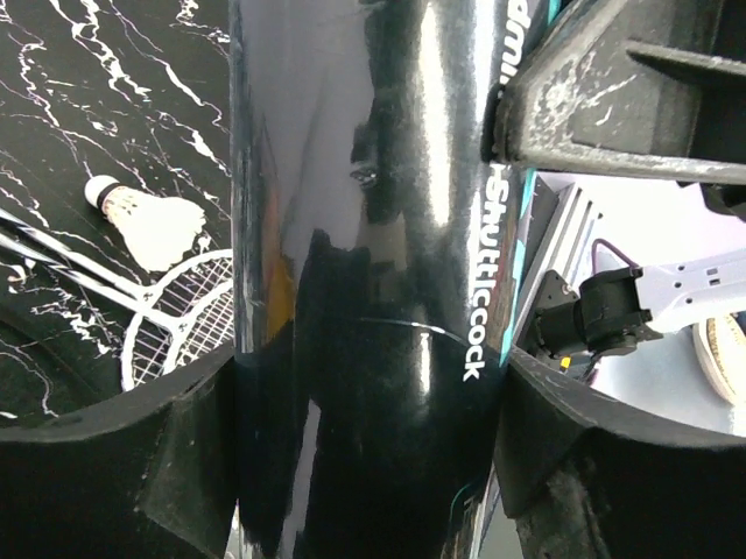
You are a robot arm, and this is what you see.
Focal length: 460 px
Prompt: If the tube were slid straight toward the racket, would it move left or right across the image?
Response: left

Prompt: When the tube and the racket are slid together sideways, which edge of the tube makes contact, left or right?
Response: left

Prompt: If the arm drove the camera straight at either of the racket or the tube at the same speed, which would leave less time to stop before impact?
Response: the tube

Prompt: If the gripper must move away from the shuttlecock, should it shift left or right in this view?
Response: right

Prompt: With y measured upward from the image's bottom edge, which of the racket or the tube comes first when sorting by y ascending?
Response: the racket

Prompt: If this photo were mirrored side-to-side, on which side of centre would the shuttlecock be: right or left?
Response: right

